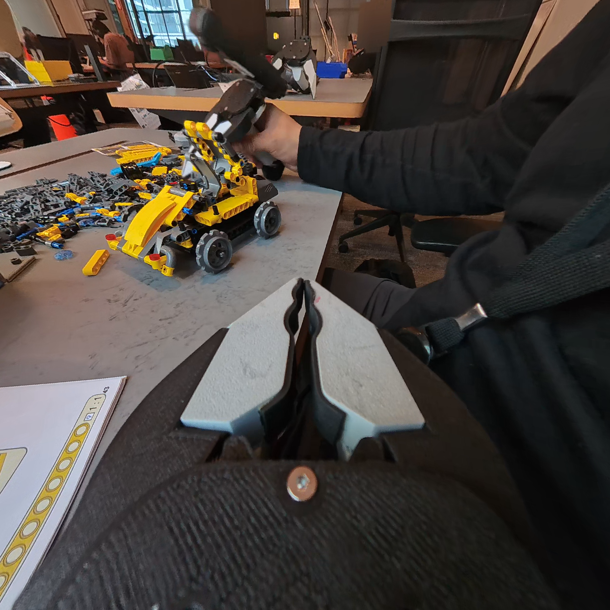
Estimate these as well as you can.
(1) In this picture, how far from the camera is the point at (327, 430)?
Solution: 3.0 inches
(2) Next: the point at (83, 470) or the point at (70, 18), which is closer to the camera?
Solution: the point at (83, 470)
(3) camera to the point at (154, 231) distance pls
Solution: 9.0 inches
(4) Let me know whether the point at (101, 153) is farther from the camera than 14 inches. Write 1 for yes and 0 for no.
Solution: 1
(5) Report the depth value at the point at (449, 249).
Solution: 14.6 inches
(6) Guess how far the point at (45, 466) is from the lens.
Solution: 5.0 inches
